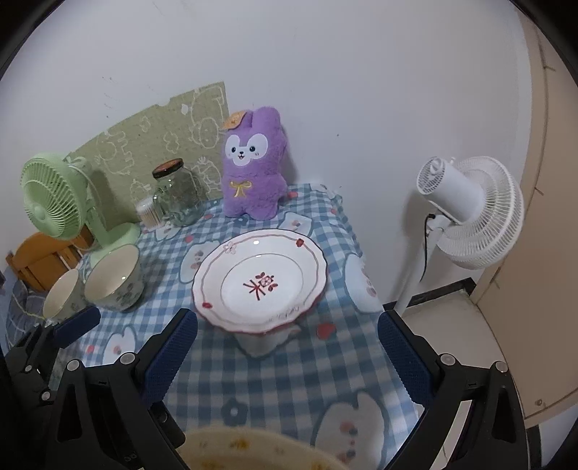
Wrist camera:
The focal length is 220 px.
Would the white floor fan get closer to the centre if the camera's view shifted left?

no

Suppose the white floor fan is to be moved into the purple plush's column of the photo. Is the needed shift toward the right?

no

